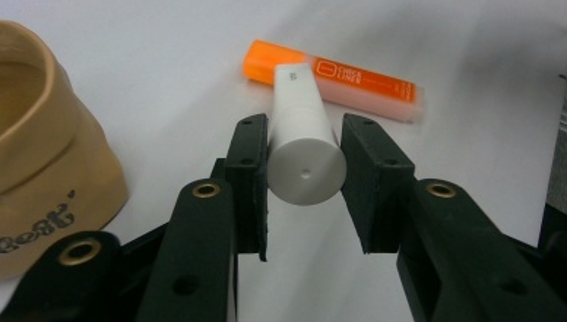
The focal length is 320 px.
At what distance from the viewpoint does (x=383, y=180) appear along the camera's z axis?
0.239ft

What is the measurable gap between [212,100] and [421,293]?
17.1cm

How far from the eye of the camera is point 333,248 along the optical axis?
0.523 feet

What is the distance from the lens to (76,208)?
0.426 ft

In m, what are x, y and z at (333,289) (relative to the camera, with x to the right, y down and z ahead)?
(0.024, 0.060, 0.149)

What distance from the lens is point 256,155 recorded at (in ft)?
0.255

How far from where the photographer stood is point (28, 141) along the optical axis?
98 millimetres

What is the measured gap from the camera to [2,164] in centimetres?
9.6

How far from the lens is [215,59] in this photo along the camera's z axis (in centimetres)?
22.3

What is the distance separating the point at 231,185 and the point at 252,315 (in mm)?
93

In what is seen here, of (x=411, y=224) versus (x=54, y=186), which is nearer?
(x=411, y=224)

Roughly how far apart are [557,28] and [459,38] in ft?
0.303

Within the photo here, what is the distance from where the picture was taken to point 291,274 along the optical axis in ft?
0.497

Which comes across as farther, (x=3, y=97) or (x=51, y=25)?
(x=51, y=25)

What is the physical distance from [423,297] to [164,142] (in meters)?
0.160

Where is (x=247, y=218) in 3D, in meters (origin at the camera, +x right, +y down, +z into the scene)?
(-0.009, 0.014, 0.077)

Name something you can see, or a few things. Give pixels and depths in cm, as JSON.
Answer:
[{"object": "white tube", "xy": [298, 97], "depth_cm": 11.3}, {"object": "orange highlighter", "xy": [352, 81], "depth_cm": 19.7}]
